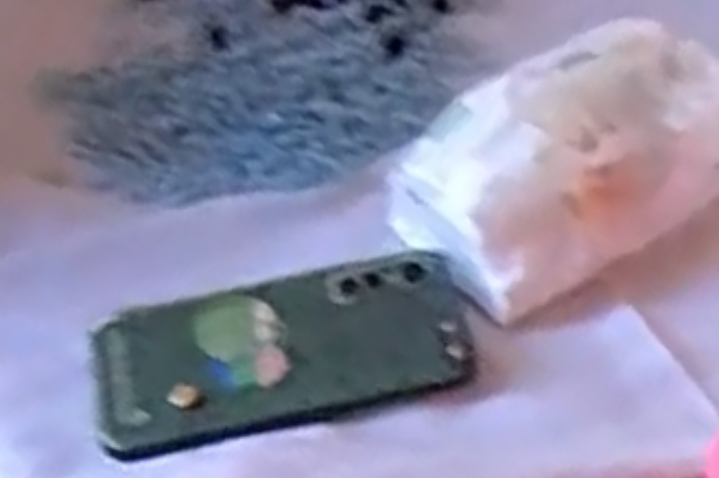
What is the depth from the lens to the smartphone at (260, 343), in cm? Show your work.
Edges: (95, 393), (467, 313)
Actual span across the view ≈ 16.5 cm
Span in pixels = √((467 - 95)² + (393 - 313)²) = 381 px
Focal length ≈ 1370 px
Depth = focal length · actual span / span in pixels = 1370 · 16.5 / 381 = 59.3 cm
